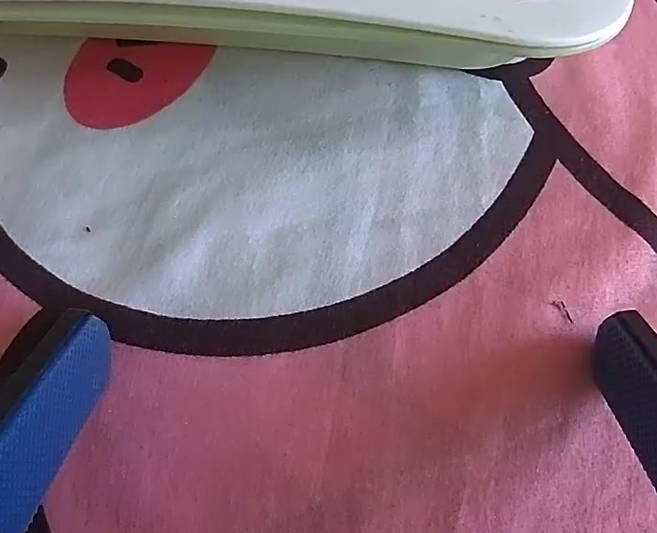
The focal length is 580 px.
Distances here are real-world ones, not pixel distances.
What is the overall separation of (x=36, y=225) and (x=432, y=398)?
10.1cm

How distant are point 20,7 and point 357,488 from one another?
0.441ft

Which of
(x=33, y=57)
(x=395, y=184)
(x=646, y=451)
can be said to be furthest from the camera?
(x=33, y=57)

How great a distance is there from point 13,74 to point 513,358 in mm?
161

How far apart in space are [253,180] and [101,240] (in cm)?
3.9

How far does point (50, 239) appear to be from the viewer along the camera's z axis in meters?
0.128

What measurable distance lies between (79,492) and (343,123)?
0.350 ft

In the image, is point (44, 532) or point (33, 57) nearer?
point (44, 532)

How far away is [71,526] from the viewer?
0.101 metres

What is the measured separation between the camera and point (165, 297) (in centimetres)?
12.2

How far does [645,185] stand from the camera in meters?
0.129

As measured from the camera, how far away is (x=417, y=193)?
0.132 m

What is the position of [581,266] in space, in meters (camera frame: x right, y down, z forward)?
(0.057, 0.002, 0.122)

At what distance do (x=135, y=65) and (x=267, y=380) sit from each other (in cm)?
9.8

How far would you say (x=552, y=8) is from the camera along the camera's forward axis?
10.9cm

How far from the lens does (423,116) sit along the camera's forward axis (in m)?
0.142

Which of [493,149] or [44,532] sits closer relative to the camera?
[44,532]

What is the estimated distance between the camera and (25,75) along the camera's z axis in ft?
0.499

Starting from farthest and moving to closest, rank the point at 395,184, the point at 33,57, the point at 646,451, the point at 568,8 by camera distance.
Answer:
the point at 33,57 > the point at 395,184 > the point at 568,8 > the point at 646,451

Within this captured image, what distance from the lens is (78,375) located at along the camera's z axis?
0.331 feet

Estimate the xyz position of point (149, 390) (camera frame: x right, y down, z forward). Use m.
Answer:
(-0.037, 0.027, 0.113)

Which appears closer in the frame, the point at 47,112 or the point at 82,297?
the point at 82,297

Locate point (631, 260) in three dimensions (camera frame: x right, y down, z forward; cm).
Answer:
(7.1, 0.1, 12.2)
